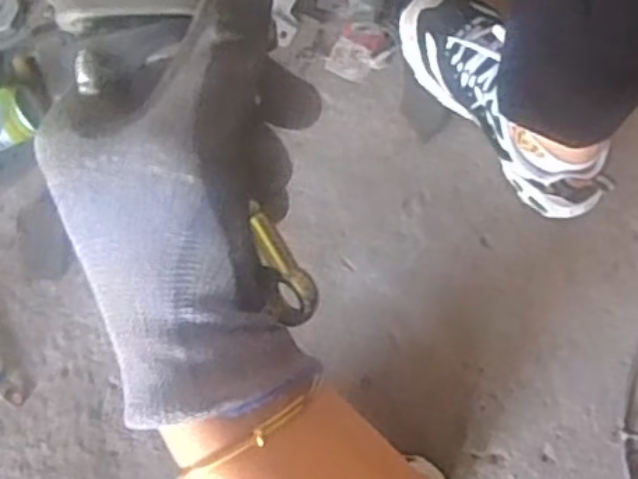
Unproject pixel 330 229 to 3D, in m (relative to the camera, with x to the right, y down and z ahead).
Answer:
(0.011, -0.012, 0.822)

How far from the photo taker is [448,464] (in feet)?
2.606

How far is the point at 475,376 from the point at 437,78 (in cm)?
29.7

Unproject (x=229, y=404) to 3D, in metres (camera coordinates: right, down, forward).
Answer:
(-0.026, 0.047, 0.234)

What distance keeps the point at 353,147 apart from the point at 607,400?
35.5cm

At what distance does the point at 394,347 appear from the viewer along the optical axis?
0.815 meters

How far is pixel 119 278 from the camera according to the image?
0.236 meters

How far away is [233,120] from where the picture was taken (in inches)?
9.21

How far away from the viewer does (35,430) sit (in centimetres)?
78.2

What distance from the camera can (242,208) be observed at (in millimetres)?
238

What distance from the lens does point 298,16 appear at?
0.828m

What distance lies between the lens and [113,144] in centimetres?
23.7

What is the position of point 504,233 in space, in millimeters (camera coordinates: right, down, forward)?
(189, -7, 825)

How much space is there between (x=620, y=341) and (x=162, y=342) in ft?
2.231

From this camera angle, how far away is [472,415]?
2.650 feet

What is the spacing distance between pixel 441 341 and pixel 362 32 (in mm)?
325

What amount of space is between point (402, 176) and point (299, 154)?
0.357 feet
